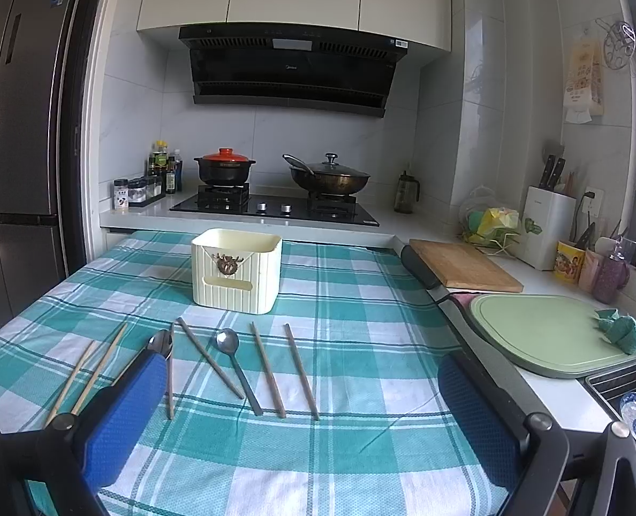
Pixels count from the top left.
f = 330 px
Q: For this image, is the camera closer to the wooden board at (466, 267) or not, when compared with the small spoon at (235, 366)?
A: No
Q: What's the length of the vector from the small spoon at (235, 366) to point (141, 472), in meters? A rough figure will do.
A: About 0.22 meters.
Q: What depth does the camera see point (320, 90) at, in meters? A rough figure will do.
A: Approximately 1.30 meters.
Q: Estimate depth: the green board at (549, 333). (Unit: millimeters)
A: It's roughly 465 millimeters from the lens.
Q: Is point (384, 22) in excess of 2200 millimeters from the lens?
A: No
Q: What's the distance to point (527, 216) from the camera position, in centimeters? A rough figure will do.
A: That's 91 centimeters.
